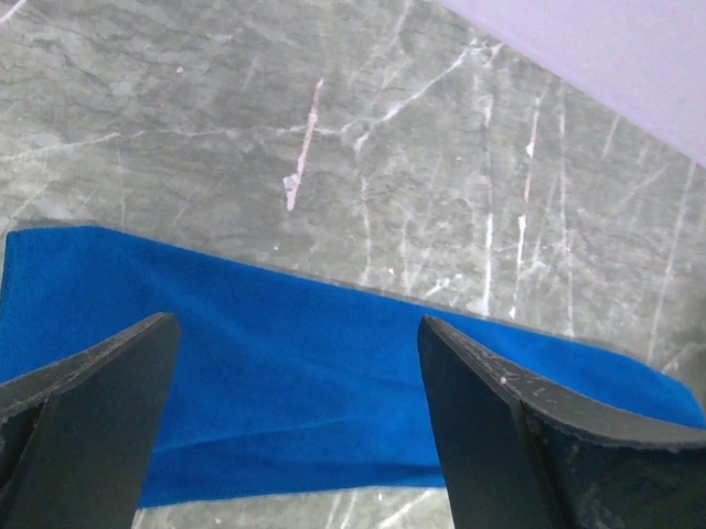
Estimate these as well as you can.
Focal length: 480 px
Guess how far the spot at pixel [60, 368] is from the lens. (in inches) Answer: 3.6 in.
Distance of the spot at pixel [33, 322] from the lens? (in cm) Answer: 24.6 cm.
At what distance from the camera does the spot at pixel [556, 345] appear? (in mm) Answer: 450 mm.
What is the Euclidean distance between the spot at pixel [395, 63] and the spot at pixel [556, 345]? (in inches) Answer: 11.4 in.
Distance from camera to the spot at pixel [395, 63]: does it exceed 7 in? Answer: Yes.
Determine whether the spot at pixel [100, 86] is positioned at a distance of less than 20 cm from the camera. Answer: No.
